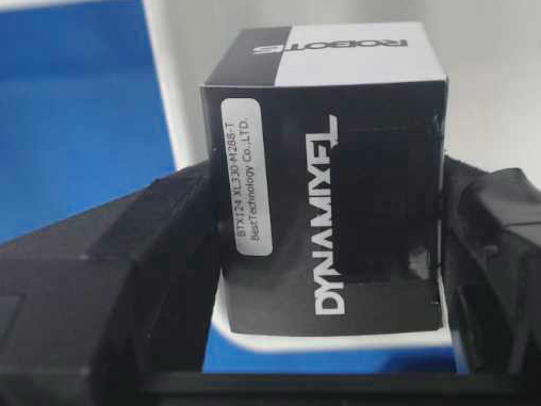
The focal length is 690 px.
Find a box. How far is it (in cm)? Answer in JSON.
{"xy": [325, 115], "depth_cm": 12.2}
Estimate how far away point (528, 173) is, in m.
0.352
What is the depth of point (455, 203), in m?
0.122
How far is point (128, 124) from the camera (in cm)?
35.8
